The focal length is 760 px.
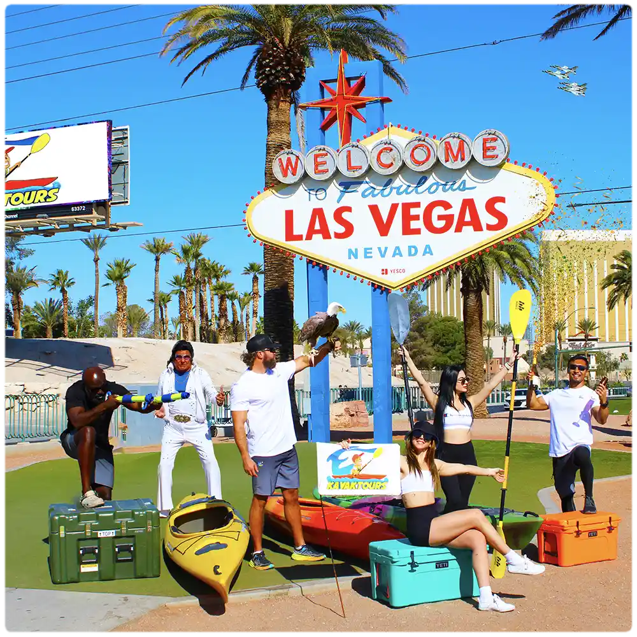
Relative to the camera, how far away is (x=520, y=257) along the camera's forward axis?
28859mm

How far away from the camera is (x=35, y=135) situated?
34.9 metres

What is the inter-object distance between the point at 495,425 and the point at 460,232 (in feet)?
56.4

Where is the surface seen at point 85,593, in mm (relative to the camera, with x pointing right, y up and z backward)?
(-1885, -2220, -6172)

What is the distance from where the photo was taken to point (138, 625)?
5.43 meters

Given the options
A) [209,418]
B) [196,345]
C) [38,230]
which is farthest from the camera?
[196,345]

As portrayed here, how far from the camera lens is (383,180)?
10.2m

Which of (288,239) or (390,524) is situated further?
(288,239)

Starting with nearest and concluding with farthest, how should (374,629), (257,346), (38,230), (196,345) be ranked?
(374,629) < (257,346) < (38,230) < (196,345)

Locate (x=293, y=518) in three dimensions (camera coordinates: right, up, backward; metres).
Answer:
(-0.22, -1.83, -7.00)

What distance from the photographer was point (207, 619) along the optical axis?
18.3ft

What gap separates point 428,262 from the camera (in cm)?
995

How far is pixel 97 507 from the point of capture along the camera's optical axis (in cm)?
675

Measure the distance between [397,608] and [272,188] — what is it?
250 inches

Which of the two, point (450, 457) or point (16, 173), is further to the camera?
point (16, 173)

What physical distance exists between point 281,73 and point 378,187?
10.9 meters

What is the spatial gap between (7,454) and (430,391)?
14173 mm

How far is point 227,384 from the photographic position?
41.9 metres

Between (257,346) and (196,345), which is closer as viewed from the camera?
(257,346)

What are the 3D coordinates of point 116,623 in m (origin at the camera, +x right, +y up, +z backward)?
(-1.43, -2.17, -5.43)

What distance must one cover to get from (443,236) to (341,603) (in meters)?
5.40

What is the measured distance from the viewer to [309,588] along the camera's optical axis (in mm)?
6203

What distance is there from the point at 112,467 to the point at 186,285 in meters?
56.7
